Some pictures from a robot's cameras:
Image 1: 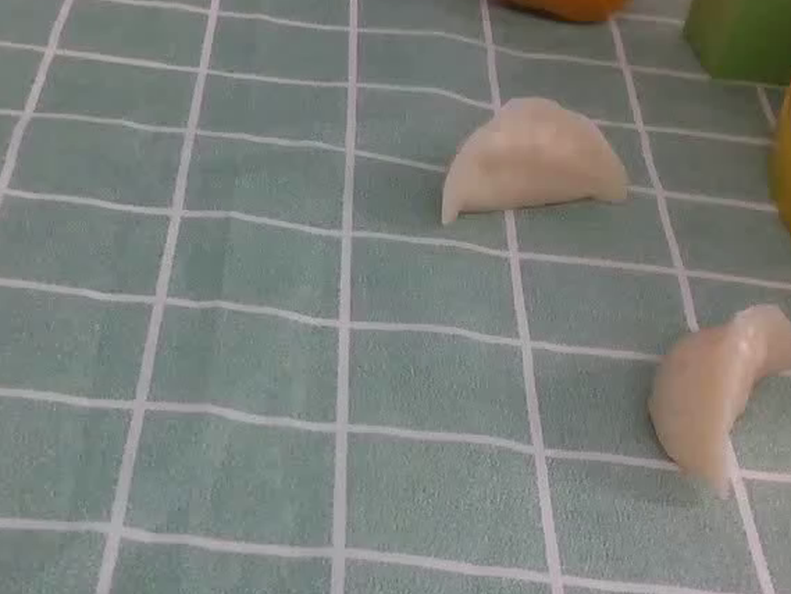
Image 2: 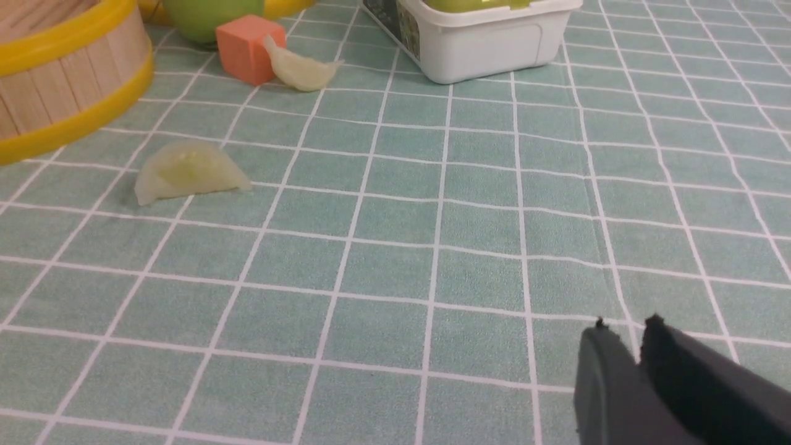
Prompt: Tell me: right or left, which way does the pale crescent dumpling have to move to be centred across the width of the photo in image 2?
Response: Right.

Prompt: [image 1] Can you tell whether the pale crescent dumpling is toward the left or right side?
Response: Right.

